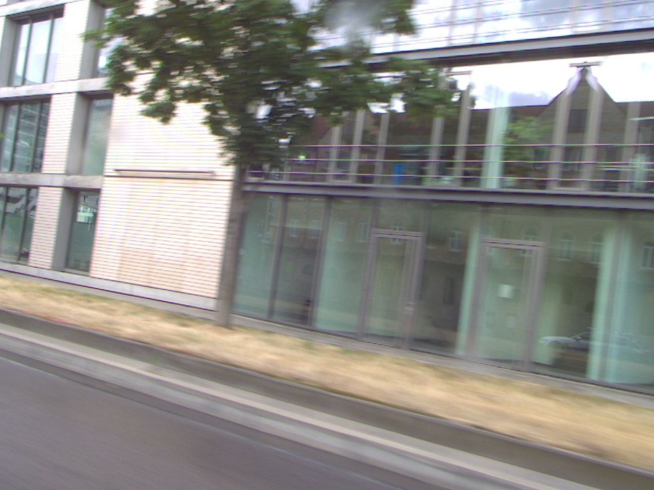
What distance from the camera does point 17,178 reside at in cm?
2301

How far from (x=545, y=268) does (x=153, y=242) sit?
487 inches

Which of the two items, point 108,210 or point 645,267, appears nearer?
point 645,267

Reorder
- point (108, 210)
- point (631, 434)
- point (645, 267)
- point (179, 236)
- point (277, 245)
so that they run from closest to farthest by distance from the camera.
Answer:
point (631, 434) → point (645, 267) → point (277, 245) → point (179, 236) → point (108, 210)

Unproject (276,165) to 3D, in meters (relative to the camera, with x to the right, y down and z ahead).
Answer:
(-1.00, -1.48, 11.03)

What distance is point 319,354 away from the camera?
945cm

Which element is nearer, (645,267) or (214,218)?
(645,267)

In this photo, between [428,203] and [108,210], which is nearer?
[428,203]

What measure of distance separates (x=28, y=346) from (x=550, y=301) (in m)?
14.0

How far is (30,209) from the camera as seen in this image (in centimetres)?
2568

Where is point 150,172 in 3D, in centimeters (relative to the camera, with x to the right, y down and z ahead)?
(-613, -241, 1929)

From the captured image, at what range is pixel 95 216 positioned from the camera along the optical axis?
2363 cm

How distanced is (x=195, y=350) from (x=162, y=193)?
13402 mm

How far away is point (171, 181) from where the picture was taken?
19019mm

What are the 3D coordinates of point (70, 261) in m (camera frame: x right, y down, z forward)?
(-10.25, 0.62, 21.84)

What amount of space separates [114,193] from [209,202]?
449cm

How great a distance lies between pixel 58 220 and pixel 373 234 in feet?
43.1

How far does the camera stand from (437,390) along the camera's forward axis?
22.6ft

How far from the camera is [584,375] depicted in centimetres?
1324

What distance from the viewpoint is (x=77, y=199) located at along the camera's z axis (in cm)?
2200

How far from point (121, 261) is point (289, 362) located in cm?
1463

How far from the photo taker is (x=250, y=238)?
1850 cm

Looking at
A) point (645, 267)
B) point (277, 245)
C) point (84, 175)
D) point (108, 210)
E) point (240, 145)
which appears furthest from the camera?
point (84, 175)
